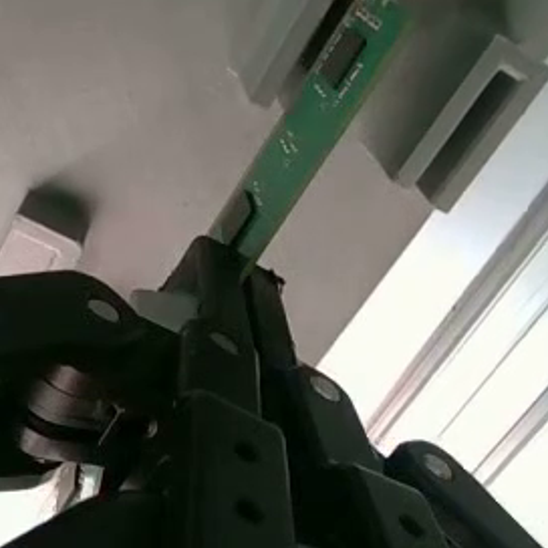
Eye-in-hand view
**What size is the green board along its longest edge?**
5.4 centimeters

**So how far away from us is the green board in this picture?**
15.1 centimeters

